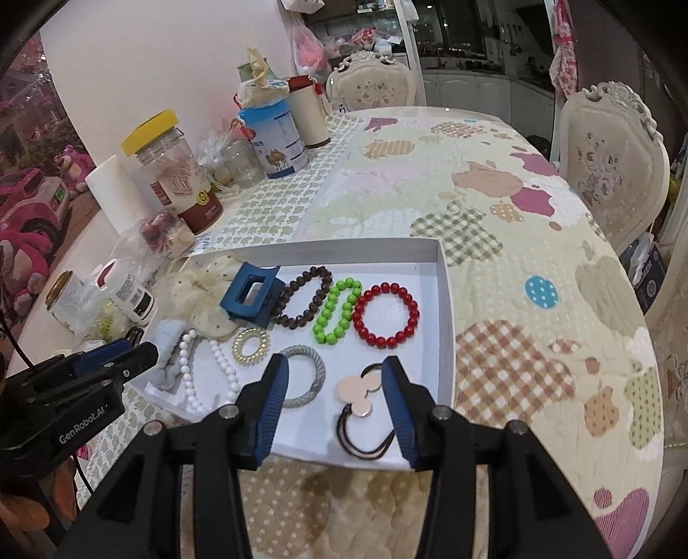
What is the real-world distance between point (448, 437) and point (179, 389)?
0.921 feet

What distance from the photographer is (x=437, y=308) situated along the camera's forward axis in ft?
0.757

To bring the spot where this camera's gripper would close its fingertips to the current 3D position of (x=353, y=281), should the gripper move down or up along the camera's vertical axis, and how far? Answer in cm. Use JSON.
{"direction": "up", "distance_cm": 5.0}

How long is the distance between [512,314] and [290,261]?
0.826ft

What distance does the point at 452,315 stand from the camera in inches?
7.41

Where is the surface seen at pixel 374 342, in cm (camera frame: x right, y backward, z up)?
(3.7, -22.0, -4.1)

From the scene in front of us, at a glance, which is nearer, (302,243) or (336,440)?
(336,440)

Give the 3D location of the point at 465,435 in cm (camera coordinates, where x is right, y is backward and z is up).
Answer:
(4.1, -6.4, -4.3)

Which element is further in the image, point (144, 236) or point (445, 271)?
point (144, 236)

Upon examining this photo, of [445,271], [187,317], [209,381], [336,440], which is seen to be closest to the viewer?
[336,440]

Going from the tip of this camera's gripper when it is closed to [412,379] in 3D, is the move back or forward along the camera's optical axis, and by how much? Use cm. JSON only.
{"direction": "forward", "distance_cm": 6.8}

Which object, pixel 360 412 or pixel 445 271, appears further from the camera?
pixel 445 271

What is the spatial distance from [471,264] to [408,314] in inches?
3.71

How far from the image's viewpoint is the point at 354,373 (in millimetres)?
213

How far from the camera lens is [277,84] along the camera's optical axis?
0.358 meters

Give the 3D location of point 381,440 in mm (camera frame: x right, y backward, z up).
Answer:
(37, -173, -109)

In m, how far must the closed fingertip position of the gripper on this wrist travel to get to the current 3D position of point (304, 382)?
0.102

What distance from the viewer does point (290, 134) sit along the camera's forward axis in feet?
1.505

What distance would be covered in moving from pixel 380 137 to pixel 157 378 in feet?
2.066

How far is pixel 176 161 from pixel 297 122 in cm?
30.1

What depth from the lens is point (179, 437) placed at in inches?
2.65

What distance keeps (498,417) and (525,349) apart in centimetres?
6.6

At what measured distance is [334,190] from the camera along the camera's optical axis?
41.5cm

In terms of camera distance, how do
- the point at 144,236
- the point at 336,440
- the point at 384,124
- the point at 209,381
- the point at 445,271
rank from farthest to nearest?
the point at 384,124 → the point at 144,236 → the point at 209,381 → the point at 445,271 → the point at 336,440

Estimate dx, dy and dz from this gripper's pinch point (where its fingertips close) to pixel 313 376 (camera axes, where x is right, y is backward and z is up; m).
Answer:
(-0.017, -0.092, -0.035)

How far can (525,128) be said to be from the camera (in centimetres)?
176.0

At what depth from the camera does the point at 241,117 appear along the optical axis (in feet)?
1.335
